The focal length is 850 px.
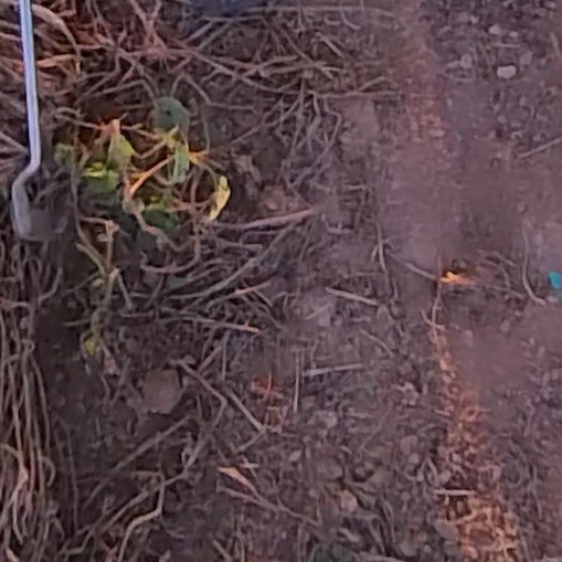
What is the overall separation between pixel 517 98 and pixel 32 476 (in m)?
0.43

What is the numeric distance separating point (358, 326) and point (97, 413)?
0.20 m

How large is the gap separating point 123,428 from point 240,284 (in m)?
0.13

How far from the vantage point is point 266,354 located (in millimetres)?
614

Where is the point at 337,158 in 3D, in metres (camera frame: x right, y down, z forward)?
(0.043, -0.094, 0.642)

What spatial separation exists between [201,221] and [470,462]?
258 millimetres

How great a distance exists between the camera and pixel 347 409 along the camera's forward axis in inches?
23.82

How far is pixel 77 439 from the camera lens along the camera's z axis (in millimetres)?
599

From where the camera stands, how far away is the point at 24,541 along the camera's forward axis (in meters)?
0.54

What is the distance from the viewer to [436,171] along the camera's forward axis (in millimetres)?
630

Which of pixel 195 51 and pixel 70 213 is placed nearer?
pixel 70 213

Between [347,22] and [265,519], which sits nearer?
[265,519]

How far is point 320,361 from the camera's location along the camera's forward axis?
61.5cm

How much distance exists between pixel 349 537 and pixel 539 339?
0.634 ft

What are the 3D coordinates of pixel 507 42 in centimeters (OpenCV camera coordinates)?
(17.5, -18.4, 63.7)

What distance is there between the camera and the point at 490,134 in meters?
0.63

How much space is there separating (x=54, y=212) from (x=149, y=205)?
6.6cm

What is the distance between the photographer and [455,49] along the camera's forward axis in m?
0.64

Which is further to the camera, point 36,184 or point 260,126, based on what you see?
point 260,126

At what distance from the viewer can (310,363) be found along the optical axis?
615mm

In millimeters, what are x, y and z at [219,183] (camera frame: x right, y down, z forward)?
(-45, -72, 620)
